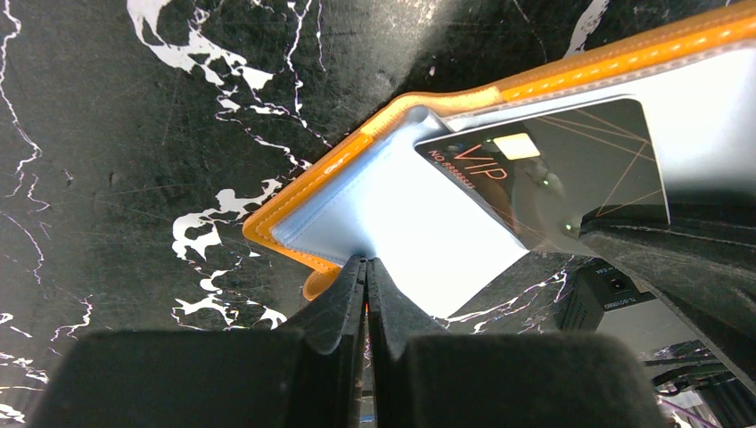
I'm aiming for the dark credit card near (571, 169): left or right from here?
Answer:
Right.
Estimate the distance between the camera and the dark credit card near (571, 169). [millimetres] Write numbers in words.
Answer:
One hundred one millimetres.
